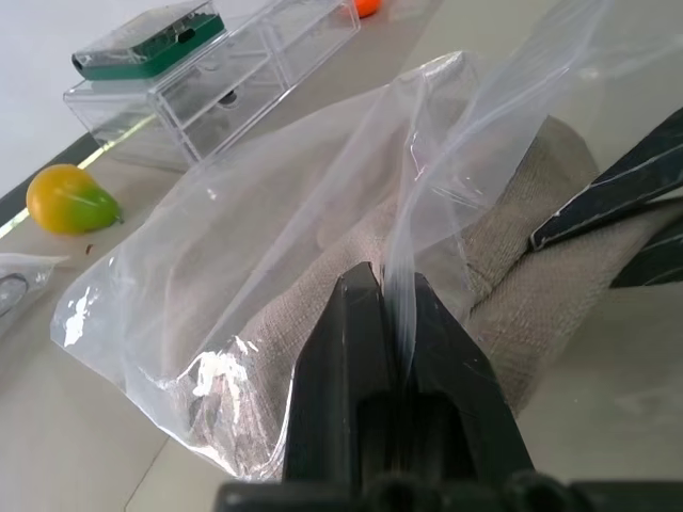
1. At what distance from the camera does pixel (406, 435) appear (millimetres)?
Pixel (406, 435) sits about 63 millimetres away.
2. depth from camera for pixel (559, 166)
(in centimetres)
Maybe 12.5 centimetres.
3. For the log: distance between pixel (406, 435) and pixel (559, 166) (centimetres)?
It comes to 10.0 centimetres.
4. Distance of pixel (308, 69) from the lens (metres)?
0.452 metres, roughly.
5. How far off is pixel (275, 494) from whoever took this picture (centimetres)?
4.7 centimetres, roughly.
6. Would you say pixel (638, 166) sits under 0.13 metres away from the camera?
Yep.
